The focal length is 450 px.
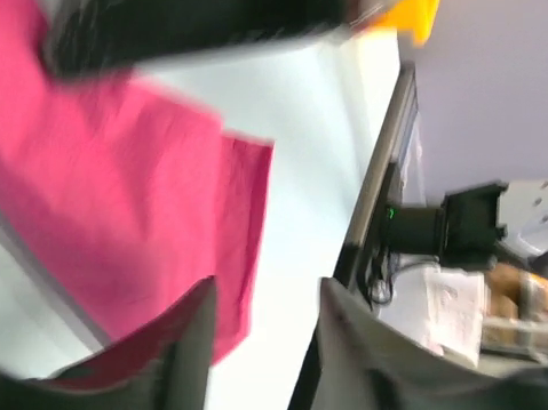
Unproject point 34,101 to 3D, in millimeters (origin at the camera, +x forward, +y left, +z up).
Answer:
(137, 73, 32)

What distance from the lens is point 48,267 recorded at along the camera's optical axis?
0.14m

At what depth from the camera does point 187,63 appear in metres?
0.21

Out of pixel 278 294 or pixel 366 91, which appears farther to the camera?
pixel 366 91

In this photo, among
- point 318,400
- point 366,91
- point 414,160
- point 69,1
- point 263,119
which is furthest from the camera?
point 414,160

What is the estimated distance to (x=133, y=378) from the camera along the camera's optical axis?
0.07 m

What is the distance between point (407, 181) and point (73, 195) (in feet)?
1.99

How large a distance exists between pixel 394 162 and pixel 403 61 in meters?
0.22

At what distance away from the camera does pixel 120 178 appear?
17.1 cm

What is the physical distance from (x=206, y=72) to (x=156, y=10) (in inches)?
3.69

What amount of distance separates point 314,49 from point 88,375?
32.1 centimetres

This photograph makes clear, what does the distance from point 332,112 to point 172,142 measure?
0.22 meters

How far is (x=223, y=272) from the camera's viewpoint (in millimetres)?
235

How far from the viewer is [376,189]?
521 mm

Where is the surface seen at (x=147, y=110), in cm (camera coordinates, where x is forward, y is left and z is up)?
(18.5, 5.2, 3.9)

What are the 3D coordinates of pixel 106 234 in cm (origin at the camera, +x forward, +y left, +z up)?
(16.3, 6.1, -1.1)

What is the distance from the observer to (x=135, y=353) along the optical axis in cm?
8.4

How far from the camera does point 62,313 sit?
0.485ft

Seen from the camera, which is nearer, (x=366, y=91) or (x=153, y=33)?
(x=153, y=33)

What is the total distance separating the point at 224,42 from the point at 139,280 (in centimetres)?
9.7

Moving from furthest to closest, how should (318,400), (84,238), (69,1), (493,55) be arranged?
(493,55)
(318,400)
(84,238)
(69,1)

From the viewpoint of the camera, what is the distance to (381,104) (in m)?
0.55

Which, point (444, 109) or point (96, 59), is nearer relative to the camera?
point (96, 59)
